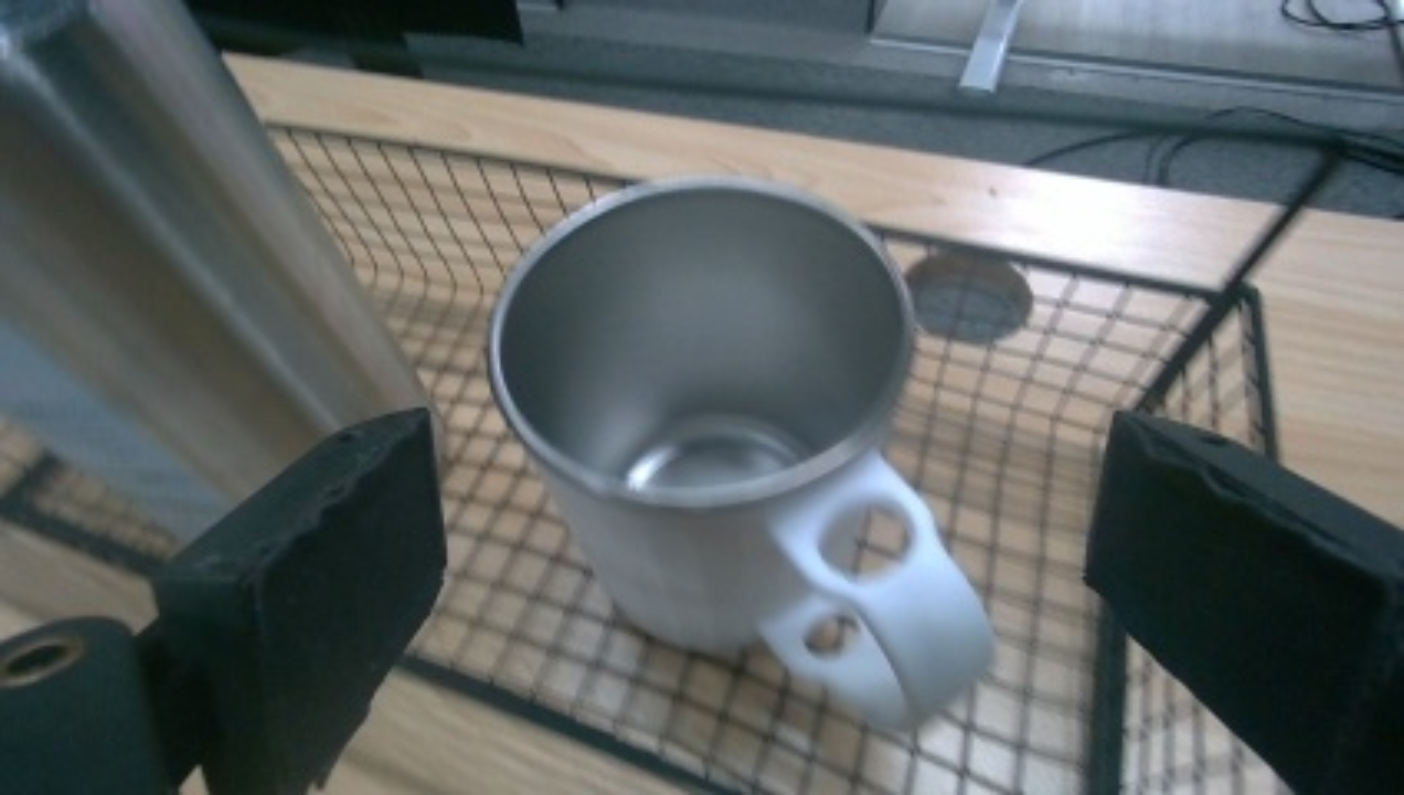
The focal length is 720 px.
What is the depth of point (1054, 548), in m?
0.21
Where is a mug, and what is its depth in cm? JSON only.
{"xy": [703, 332], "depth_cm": 20.9}
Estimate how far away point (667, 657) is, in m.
0.21
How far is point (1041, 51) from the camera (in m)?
1.50
